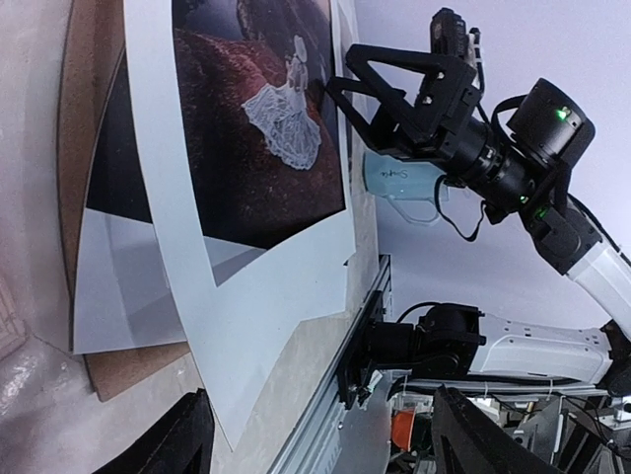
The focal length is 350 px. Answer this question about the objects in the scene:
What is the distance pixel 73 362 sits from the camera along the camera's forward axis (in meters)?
0.094

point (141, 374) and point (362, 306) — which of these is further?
point (362, 306)

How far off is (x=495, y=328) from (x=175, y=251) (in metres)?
0.384

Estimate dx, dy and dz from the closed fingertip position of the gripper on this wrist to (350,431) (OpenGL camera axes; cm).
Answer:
(4.3, -20.2, -31.2)

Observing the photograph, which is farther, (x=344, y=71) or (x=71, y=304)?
(x=344, y=71)

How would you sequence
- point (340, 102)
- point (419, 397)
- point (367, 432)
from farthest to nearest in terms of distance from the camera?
point (419, 397), point (367, 432), point (340, 102)

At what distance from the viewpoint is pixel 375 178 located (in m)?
0.447

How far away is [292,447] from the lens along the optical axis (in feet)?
0.842

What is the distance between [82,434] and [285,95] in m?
0.233

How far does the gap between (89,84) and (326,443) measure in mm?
368

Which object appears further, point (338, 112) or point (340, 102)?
point (338, 112)

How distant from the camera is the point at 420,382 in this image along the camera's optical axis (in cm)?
68.6

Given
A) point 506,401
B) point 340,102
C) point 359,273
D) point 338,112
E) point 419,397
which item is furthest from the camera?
point 419,397

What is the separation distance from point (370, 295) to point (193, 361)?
14.59 inches

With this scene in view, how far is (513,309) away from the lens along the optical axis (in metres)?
0.589

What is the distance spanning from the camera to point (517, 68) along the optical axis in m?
0.453

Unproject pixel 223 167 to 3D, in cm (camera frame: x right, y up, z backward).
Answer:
(-4.8, 3.6, -17.3)

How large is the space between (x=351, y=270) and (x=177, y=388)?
0.939 ft

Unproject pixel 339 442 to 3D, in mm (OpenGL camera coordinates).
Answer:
(28, -245, -366)

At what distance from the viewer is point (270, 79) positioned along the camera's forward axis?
0.215 meters

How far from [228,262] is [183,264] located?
0.036 meters

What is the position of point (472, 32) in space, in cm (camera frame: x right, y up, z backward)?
(13.9, 18.2, -25.1)

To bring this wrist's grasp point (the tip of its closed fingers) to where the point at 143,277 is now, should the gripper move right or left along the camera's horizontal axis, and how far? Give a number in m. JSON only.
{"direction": "left", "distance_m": 0.069}

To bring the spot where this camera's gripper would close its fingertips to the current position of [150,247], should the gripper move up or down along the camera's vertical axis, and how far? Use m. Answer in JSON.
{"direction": "up", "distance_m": 0.047}

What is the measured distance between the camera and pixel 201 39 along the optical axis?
14.8cm

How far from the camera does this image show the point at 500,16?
43.3cm

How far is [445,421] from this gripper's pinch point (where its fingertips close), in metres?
0.036
